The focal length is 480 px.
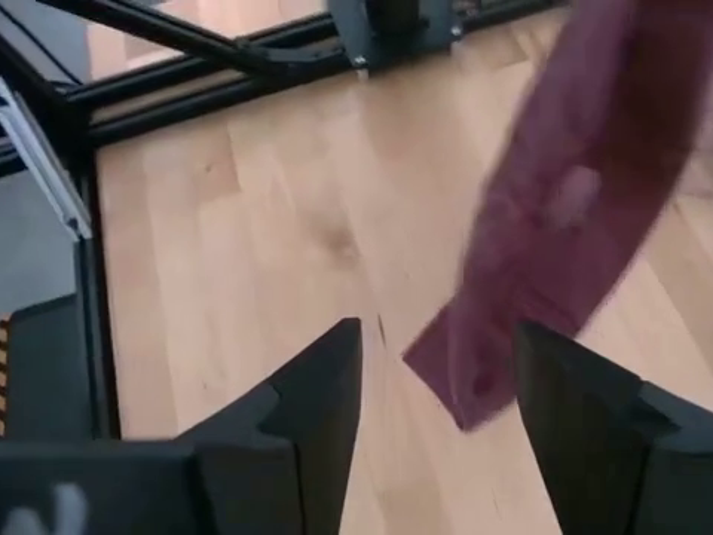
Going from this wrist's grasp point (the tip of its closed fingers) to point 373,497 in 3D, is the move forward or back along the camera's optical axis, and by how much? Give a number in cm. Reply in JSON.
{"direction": "forward", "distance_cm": 25.6}

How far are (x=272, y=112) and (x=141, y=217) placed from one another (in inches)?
6.79

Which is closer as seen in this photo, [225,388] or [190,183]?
[225,388]

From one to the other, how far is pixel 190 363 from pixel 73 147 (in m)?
0.278

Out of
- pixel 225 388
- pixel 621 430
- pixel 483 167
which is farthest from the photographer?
pixel 483 167

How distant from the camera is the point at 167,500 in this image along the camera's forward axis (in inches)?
1.42

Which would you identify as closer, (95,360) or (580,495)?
(580,495)

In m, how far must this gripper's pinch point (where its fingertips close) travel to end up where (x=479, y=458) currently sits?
0.296

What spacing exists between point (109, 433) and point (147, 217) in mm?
204

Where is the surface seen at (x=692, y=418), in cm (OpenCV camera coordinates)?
(4.5, 2.0, 6.1)

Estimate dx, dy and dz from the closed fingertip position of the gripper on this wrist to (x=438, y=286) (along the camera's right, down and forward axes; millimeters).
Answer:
(55, -2, 314)

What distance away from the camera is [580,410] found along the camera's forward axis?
0.236ft

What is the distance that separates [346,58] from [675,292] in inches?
15.63

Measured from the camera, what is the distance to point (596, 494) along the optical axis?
6.8cm

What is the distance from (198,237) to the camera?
18.73 inches

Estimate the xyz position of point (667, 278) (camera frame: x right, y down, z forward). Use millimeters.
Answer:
(269, 10, 395)

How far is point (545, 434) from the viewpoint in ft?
0.280

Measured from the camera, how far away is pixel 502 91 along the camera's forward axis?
495 mm

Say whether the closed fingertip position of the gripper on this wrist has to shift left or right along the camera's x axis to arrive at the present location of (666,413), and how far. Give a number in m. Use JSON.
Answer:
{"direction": "right", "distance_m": 0.023}

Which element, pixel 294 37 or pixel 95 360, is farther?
pixel 294 37

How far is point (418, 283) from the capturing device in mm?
426

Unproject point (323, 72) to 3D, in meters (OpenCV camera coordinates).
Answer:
(-0.035, -0.213, 0.528)

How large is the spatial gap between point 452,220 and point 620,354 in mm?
183

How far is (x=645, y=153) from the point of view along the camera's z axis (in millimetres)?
143

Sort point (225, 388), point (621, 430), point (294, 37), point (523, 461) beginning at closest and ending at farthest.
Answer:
1. point (621, 430)
2. point (523, 461)
3. point (225, 388)
4. point (294, 37)

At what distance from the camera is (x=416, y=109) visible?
19.70 inches

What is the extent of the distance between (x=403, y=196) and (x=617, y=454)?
411mm
